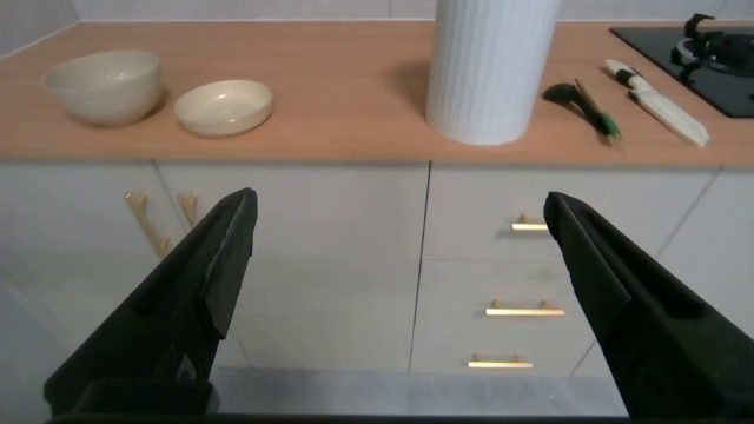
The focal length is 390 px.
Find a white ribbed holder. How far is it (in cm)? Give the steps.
Pixel: (491, 65)
Opposite edges: (431, 64), (542, 75)
Size in the image = sqrt((542 - 431)^2 + (75 - 64)^2) = 112 px
Physical size: about 12.8 cm
Distance = focal length * physical size / size in the image = 390 * 12.8 / 112 = 44.6 cm
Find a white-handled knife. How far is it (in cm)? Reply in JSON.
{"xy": [657, 100], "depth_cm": 55.7}
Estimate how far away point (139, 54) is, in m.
0.563
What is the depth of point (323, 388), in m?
1.008
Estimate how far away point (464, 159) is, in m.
0.479
